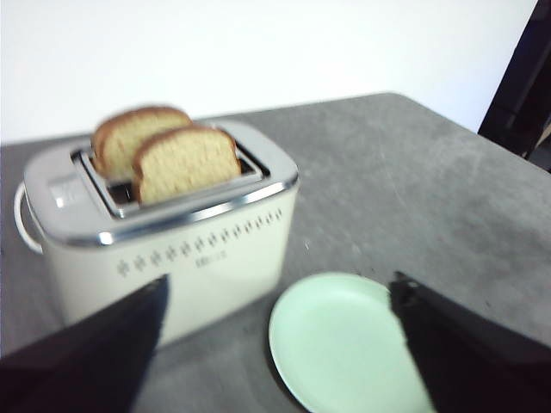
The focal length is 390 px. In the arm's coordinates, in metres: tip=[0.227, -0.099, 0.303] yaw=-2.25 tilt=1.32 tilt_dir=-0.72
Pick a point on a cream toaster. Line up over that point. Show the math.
Cream toaster: at (217, 238)
Spot straight below the gripper: below the picture
Error right in the picture: about -0.042 m
Error up in the picture: about 0.189 m
Picture right, in the arm's axes = (cos(yaw), sin(yaw)) = (cos(-2.25), sin(-2.25)) = (-0.628, -0.778)
Picture up, in the arm's axes = (-sin(yaw), cos(yaw)) = (0.778, -0.628)
Move = error right * picture right + error up * picture up = -0.042 * (-0.628, -0.778) + 0.189 * (0.778, -0.628) = (0.173, -0.086) m
Target = tip + move = (0.227, -0.099) + (0.173, -0.086) = (0.400, -0.185) m
Length of the move = sqrt(0.173^2 + (-0.086)^2) = 0.193 m
Lined up to begin with (within 0.02 m)? 0.193 >= 0.02, so no
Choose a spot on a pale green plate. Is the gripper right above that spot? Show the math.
Pale green plate: at (341, 356)
Spot straight below the gripper: below the picture
Error right in the picture: about 0.104 m
Error up in the picture: about 0.175 m
Picture right, in the arm's axes = (cos(yaw), sin(yaw)) = (cos(-2.25), sin(-2.25)) = (-0.628, -0.778)
Picture up, in the arm's axes = (-sin(yaw), cos(yaw)) = (0.778, -0.628)
Move = error right * picture right + error up * picture up = 0.104 * (-0.628, -0.778) + 0.175 * (0.778, -0.628) = (0.071, -0.191) m
Target = tip + move = (0.227, -0.099) + (0.071, -0.191) = (0.298, -0.290) m
Length of the move = sqrt(0.071^2 + (-0.191)^2) = 0.204 m
Lined up (within 0.02 m)? 0.204 >= 0.02, so no
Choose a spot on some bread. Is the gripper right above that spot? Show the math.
Bread: at (184, 159)
Spot straight below the gripper: below the picture
Error right in the picture: about -0.078 m
Error up in the picture: about 0.220 m
Picture right, in the arm's axes = (cos(yaw), sin(yaw)) = (cos(-2.25), sin(-2.25)) = (-0.628, -0.778)
Picture up, in the arm's axes = (-sin(yaw), cos(yaw)) = (0.778, -0.628)
Move = error right * picture right + error up * picture up = -0.078 * (-0.628, -0.778) + 0.220 * (0.778, -0.628) = (0.220, -0.077) m
Target = tip + move = (0.227, -0.099) + (0.220, -0.077) = (0.447, -0.176) m
Length of the move = sqrt(0.220^2 + (-0.077)^2) = 0.233 m
Lined up (within 0.02 m)? 0.233 >= 0.02, so no
